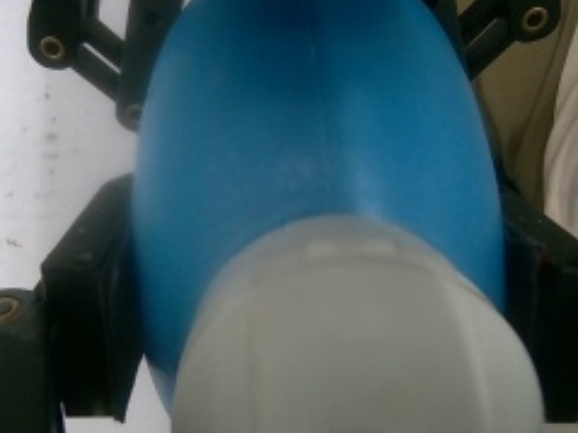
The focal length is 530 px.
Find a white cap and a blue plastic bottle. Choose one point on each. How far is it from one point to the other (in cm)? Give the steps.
White cap: pixel (356, 361), depth ≈ 5.2 cm
Blue plastic bottle: pixel (310, 117), depth ≈ 6.8 cm
Offset across the image ≈ 2.6 cm
Depth offset = 6.8 − 5.2 = 1.6 cm
Straight-line distance = √(offset across the image² + depth offset²) = √(2.6² + 1.6²) = 3.1 cm
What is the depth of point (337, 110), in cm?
6.8
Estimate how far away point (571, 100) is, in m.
0.407
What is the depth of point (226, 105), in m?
0.072
